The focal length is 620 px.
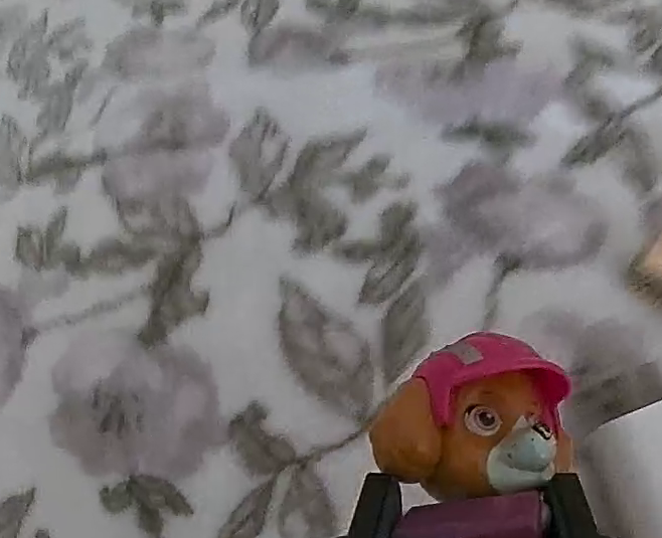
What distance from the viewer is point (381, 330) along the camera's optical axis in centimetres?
21.4

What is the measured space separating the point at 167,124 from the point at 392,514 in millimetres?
222

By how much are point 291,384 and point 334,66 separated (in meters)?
0.150

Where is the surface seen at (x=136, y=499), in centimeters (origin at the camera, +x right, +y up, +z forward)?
(-7.1, -7.7, 19.9)

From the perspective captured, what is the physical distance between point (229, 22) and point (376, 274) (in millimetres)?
174

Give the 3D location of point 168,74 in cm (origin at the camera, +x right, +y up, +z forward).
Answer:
(-8.5, 9.7, 29.5)

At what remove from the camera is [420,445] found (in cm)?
11.2

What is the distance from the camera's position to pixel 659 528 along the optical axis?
14.6 centimetres

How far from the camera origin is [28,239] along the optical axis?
0.261 meters

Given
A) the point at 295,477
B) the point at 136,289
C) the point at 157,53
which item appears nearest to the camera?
the point at 295,477

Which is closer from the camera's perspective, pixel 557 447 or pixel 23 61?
pixel 557 447

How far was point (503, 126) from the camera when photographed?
0.815ft

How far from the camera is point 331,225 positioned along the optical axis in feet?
0.778

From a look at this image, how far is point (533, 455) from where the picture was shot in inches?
4.18

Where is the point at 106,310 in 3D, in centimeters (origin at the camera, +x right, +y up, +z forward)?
(-9.1, -1.4, 23.6)

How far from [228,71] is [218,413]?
0.539 ft

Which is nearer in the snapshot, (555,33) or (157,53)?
(555,33)

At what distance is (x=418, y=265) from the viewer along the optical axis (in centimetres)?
22.4

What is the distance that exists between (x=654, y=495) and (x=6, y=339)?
0.251 meters

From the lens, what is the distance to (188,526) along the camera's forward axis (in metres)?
0.192

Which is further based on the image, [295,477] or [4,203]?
[4,203]

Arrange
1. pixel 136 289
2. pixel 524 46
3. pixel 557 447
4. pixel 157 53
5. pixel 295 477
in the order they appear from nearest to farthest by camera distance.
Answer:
1. pixel 557 447
2. pixel 295 477
3. pixel 136 289
4. pixel 524 46
5. pixel 157 53
